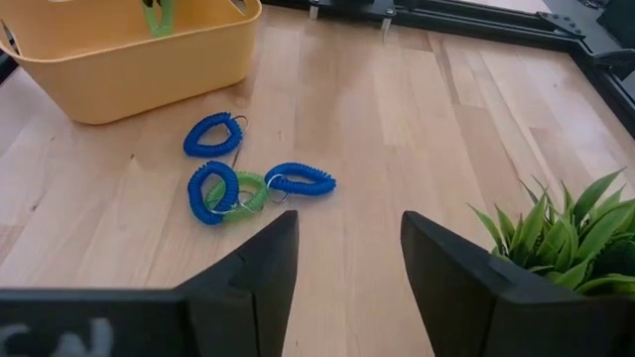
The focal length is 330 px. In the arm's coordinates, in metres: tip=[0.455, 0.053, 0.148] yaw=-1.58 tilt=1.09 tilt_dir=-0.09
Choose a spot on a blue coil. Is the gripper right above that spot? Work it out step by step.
Blue coil: at (199, 150)
Going straight down, the gripper lands at: (298, 345)
Offset right in the picture ≈ -0.097 m
Offset up in the picture ≈ 0.149 m
Picture right, in the arm's axes = (cos(yaw), sin(yaw)) = (cos(-1.58), sin(-1.58)) = (-0.009, -1.000)
Picture up, in the arm's axes = (-sin(yaw), cos(yaw)) = (1.000, -0.009)
Move = offset right · picture right + offset up · picture up = -0.097 · (-0.009, -1.000) + 0.149 · (1.000, -0.009) = (0.150, 0.096) m
Goal = tip + move = (0.455, 0.053) + (0.150, 0.096) = (0.605, 0.149) m
Length of the move = √(0.150² + 0.096²) = 0.178 m
Lined up (within 0.02 m)? 0.178 ≥ 0.02, so no
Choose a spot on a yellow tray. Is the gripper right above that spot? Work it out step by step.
Yellow tray: at (111, 72)
Going straight down, the gripper lands at: (298, 345)
Offset right in the picture ≈ -0.166 m
Offset up in the picture ≈ 0.170 m
Picture right, in the arm's axes = (cos(yaw), sin(yaw)) = (cos(-1.58), sin(-1.58)) = (-0.009, -1.000)
Picture up, in the arm's axes = (-sin(yaw), cos(yaw)) = (1.000, -0.009)
Move = offset right · picture right + offset up · picture up = -0.166 · (-0.009, -1.000) + 0.170 · (1.000, -0.009) = (0.171, 0.164) m
Goal = tip + move = (0.455, 0.053) + (0.171, 0.164) = (0.626, 0.217) m
Length of the move = √(0.171² + 0.164²) = 0.237 m
Lined up (within 0.02 m)? 0.237 ≥ 0.02, so no
